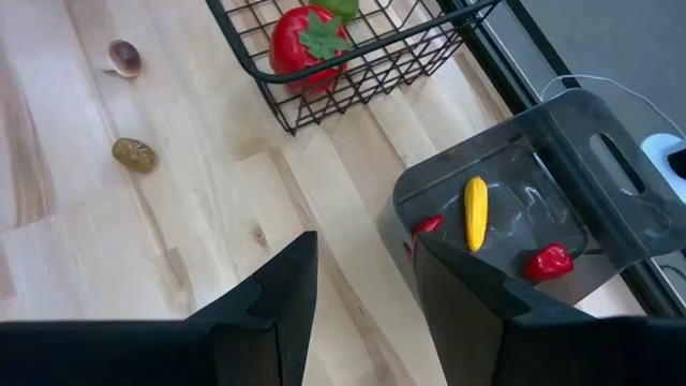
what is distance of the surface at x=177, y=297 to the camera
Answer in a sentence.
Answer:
The depth of the surface at x=177, y=297 is 10.4 inches.
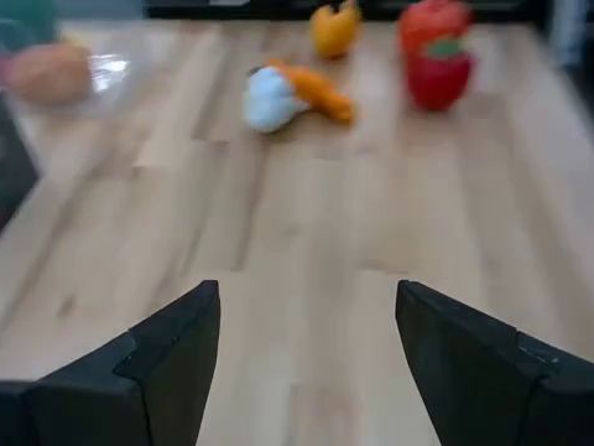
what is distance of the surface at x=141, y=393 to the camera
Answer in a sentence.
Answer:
The depth of the surface at x=141, y=393 is 2.3 inches.
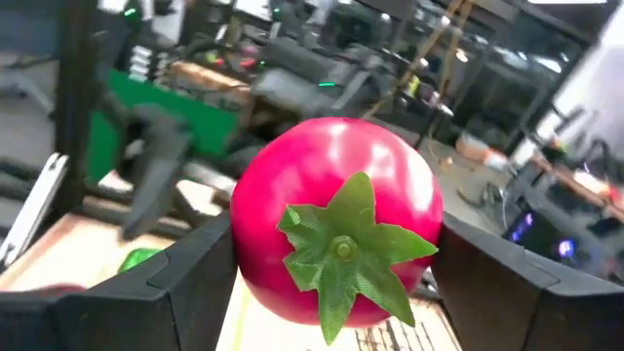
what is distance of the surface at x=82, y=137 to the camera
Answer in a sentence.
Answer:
The depth of the surface at x=82, y=137 is 18.0 inches.
